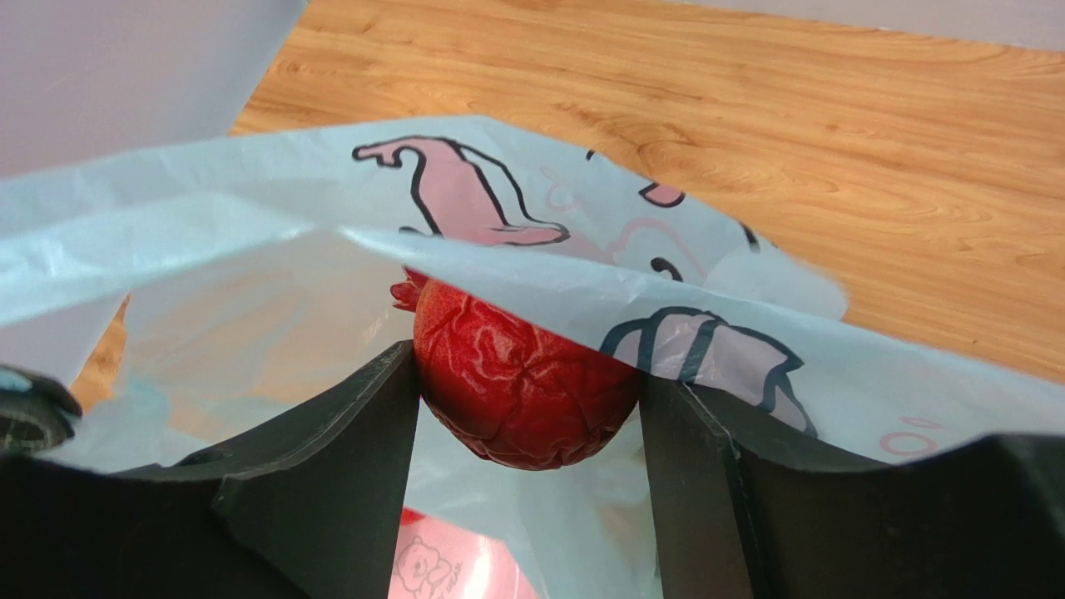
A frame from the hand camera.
[request] What is the longest dimension of the red round fruit at (530, 396)? Tell me briefly.
[reply] It measures roughly 2.1 inches.
[request] distance camera the red round fruit at (530, 396)
Tell me briefly.
[reply] It's 4.7 inches away.
